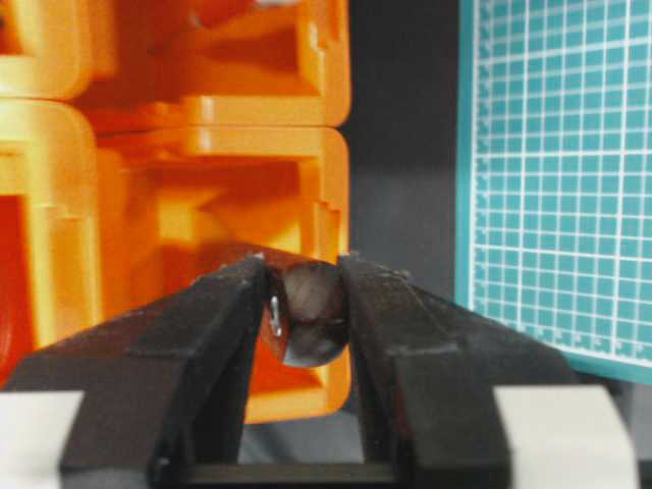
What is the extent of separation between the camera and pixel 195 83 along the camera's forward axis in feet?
1.095

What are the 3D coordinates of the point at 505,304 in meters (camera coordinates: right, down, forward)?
(0.106, 0.035, 0.359)

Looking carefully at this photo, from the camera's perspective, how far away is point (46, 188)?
0.168 m

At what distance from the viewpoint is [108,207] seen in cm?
19.1

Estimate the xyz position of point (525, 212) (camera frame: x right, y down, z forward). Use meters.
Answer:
(0.113, -0.015, 0.346)

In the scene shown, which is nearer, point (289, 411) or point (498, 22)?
point (289, 411)

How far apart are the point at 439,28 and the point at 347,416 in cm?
26.1

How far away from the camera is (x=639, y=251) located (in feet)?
1.005

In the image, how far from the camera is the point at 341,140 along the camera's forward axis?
0.237 meters

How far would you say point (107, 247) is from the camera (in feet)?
0.627

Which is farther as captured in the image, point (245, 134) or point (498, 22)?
point (498, 22)

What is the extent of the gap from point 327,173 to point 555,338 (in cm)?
17.8

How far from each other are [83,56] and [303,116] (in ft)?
0.259

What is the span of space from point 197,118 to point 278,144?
29 mm

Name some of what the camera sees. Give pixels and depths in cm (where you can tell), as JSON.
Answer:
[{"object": "container rack", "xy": [205, 183], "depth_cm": 34.0}, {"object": "scraper", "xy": [307, 312]}]

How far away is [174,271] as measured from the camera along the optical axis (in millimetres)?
354

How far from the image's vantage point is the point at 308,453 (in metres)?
0.485

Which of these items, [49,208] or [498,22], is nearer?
[49,208]
